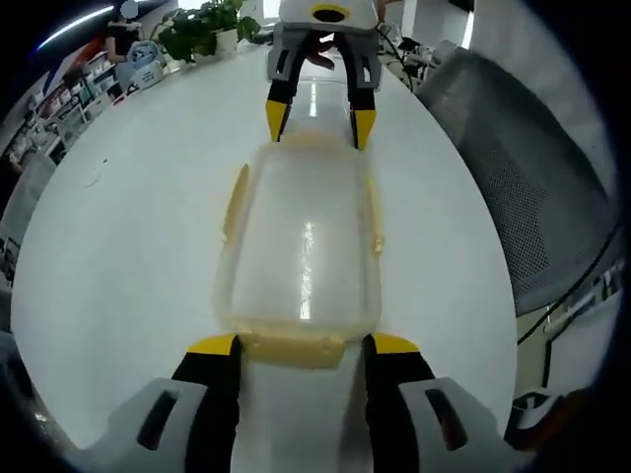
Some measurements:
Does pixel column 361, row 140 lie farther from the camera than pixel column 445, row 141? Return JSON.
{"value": false}
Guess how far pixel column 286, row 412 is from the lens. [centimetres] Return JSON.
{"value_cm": 9.9}
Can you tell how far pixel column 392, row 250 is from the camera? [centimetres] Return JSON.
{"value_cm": 15.3}
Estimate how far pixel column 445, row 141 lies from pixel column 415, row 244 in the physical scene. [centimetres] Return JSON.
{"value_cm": 20.3}
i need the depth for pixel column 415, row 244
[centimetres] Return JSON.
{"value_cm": 15.6}
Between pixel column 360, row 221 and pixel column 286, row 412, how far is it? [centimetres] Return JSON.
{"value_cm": 15.2}
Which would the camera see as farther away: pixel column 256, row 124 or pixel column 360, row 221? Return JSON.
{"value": "pixel column 256, row 124"}
